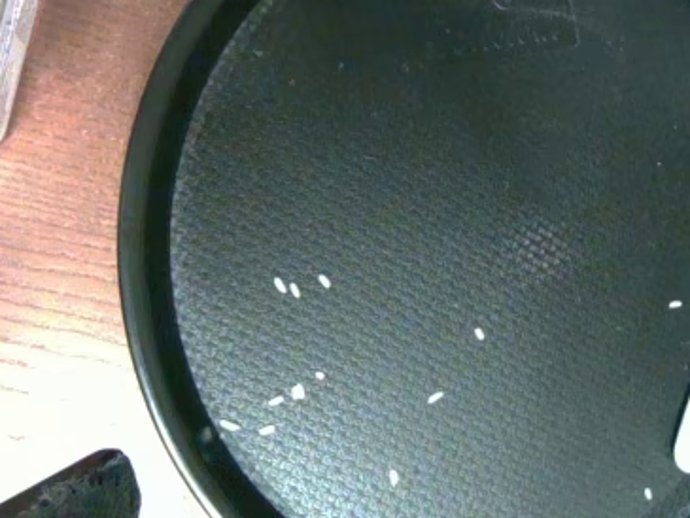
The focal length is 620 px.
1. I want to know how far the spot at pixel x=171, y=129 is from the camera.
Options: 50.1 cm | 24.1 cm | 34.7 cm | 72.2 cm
24.1 cm
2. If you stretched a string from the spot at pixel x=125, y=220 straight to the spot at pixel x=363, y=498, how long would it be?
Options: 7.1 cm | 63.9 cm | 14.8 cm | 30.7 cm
14.8 cm
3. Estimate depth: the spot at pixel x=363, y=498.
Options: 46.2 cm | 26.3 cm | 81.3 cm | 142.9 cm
26.3 cm
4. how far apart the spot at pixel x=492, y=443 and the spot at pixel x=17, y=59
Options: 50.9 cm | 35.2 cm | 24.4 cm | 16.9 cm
24.4 cm
